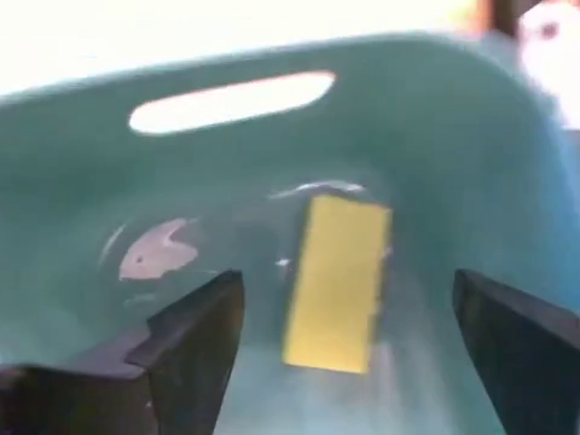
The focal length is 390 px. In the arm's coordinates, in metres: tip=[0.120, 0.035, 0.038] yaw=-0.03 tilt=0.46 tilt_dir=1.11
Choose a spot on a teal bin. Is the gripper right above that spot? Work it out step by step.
Teal bin: pixel (160, 180)
Going straight down, the gripper lands at: (319, 272)
Gap right in the image ≈ -0.060 m
Gap up in the image ≈ 0.033 m
Image right, in the arm's axes = (cos(yaw), sin(yaw)) = (cos(-0.03), sin(-0.03)) = (1.000, -0.030)
Image up, in the arm's axes = (-sin(yaw), cos(yaw)) = (0.030, 1.000)
Move = gap right · image right + gap up · image up = -0.060 · (1.000, -0.030) + 0.033 · (0.030, 1.000) = (-0.059, 0.035) m
New position = tip + move = (0.120, 0.035) + (-0.059, 0.035) = (0.061, 0.070) m
Length of the move = √((-0.059)² + 0.035²) = 0.069 m
Lined up (within 0.02 m)? 0.069 ≥ 0.02, so no
